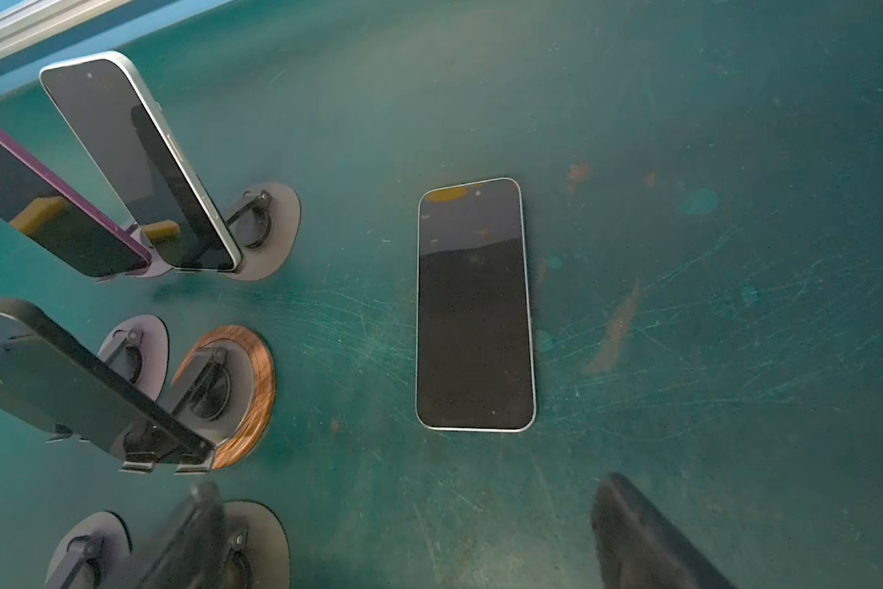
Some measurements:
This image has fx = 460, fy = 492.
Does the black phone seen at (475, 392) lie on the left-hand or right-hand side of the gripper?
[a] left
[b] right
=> b
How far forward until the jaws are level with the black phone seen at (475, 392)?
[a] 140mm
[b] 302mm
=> a
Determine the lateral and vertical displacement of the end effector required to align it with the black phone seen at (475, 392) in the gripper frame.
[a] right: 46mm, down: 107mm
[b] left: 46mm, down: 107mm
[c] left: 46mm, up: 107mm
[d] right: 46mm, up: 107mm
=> a
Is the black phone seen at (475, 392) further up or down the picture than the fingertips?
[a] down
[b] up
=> b
